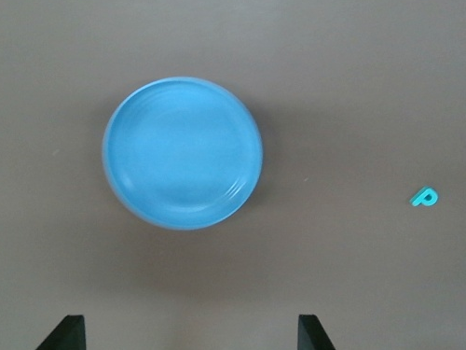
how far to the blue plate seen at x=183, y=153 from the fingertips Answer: 322 mm
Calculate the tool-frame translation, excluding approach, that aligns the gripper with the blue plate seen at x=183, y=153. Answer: left: 32 mm and up: 77 mm
